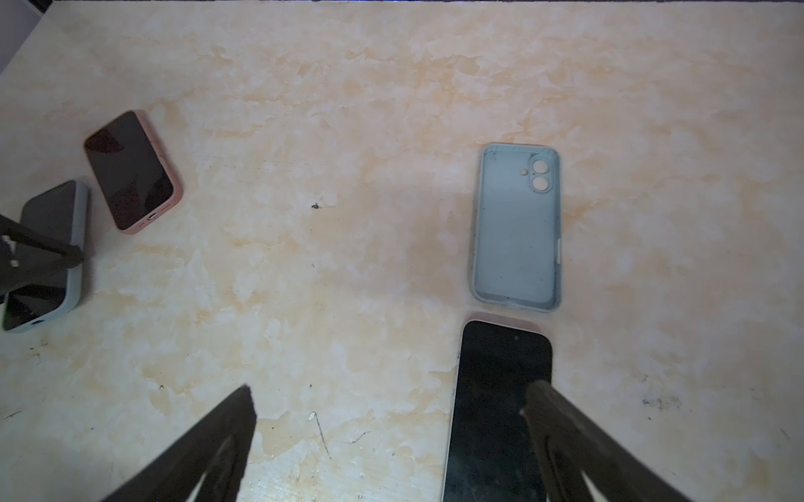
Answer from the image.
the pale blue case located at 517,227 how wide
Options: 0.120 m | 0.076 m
0.076 m
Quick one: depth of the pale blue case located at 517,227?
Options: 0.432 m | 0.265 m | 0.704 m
0.265 m
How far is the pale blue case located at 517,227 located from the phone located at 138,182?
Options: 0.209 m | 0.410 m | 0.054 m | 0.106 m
0.410 m
